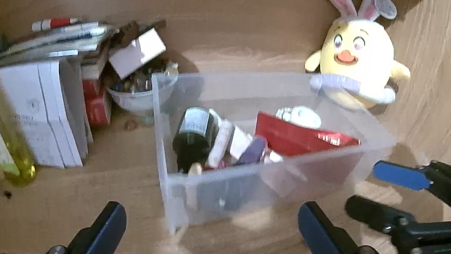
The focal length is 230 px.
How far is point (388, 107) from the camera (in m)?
0.38
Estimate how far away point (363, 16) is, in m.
0.32
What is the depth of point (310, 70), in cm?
43.5
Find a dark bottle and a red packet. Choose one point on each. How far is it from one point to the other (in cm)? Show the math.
Dark bottle: at (197, 131), depth ≈ 23.5 cm
Red packet: at (287, 138), depth ≈ 25.0 cm
Offset across the image ≈ 10.1 cm
Depth offset = 25.0 − 23.5 = 1.5 cm
Distance = √(offset across the image² + depth offset²) = √(10.1² + 1.5²) = 10.2 cm
